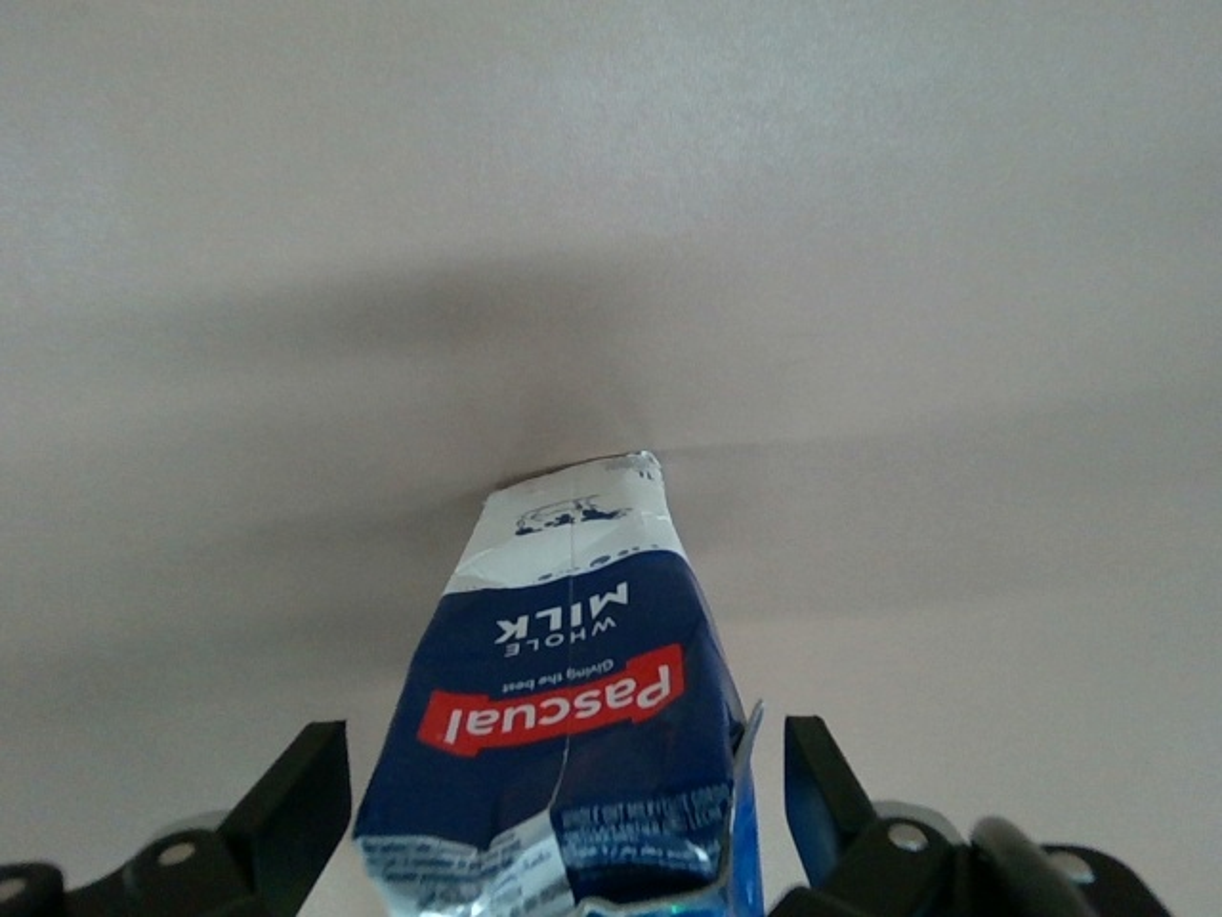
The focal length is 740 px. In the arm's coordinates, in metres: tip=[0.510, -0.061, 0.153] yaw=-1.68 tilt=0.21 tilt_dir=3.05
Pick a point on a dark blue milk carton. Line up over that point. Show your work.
Dark blue milk carton: at (562, 772)
Where the gripper would land: (566, 730)
Gap right in the image: about 0.001 m
Gap up in the image: about 0.013 m (measured in the arm's xy plane; from this camera angle, the point appears below the landing spot)
Image right, in the arm's axes = (cos(yaw), sin(yaw)) = (cos(-1.68), sin(-1.68)) = (-0.109, -0.994)
Image up, in the arm's axes = (-sin(yaw), cos(yaw)) = (0.994, -0.109)
Move = gap right * image right + gap up * image up = 0.001 * (-0.109, -0.994) + 0.013 * (0.994, -0.109) = (0.013, -0.002) m
Goal = tip + move = (0.510, -0.061) + (0.013, -0.002) = (0.523, -0.063) m
Distance to move = sqrt(0.013^2 + (-0.002)^2) = 0.013 m
Lined up already (within 0.02 m)? 0.013 < 0.02, so yes
